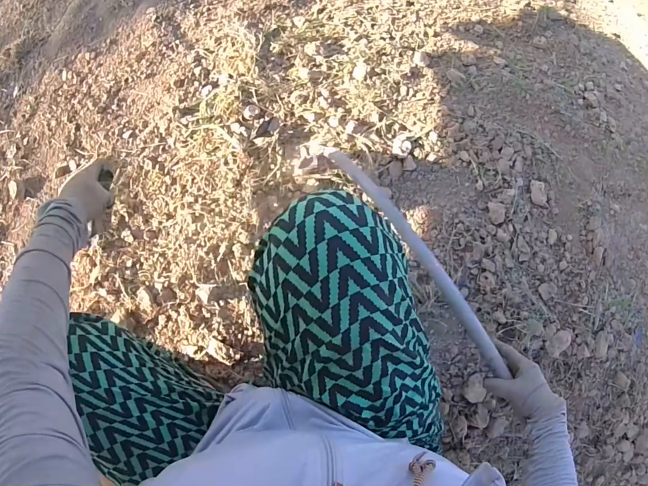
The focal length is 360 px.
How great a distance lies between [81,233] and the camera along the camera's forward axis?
0.363 m

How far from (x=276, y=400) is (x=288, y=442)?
10.3 centimetres

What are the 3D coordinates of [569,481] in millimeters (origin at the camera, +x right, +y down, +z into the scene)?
(329, 307, 310)

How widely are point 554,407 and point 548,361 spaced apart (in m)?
0.381

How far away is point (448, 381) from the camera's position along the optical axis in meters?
0.691

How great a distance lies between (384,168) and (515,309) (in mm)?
419

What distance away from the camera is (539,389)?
1.358ft

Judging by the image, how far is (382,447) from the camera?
25.7 centimetres

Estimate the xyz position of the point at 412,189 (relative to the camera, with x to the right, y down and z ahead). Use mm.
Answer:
(190, -116, 750)

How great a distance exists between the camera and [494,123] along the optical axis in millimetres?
768

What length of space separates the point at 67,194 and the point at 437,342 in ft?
2.387

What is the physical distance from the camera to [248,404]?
0.359 metres

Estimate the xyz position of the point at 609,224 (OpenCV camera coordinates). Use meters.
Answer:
(0.780, -0.064, 0.747)

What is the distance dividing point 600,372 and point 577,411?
11.9 cm

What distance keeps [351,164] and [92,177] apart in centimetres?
45.9

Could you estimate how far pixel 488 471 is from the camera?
0.192 m

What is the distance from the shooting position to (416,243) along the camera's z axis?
57.9 centimetres

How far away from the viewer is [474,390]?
25.81 inches
